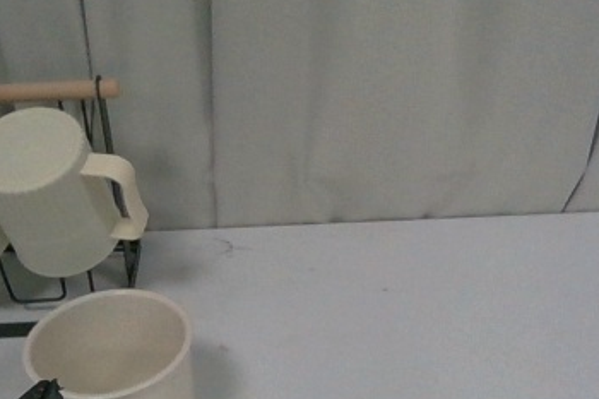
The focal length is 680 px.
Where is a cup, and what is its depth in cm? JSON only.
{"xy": [113, 350], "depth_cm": 43.9}
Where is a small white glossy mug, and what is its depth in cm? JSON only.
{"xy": [38, 172], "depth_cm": 42.4}
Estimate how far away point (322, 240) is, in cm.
63.7
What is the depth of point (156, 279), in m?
0.59
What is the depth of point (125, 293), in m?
0.42
